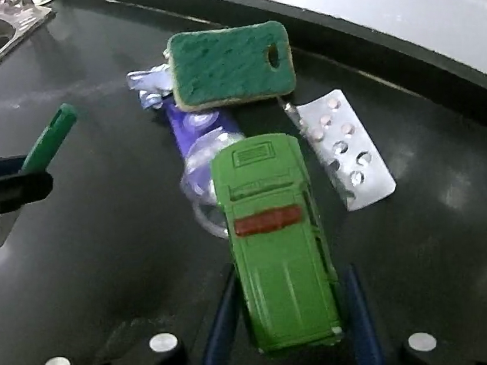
How wide is the green toy car, for grasping purposes?
Options: 1.6 cm | 0.9 cm | 2.9 cm | 0.5 cm

2.9 cm

Give the depth of the green toy car relative to the camera.
Options: 22.3 cm | 12.1 cm | 41.4 cm | 76.5 cm

12.1 cm

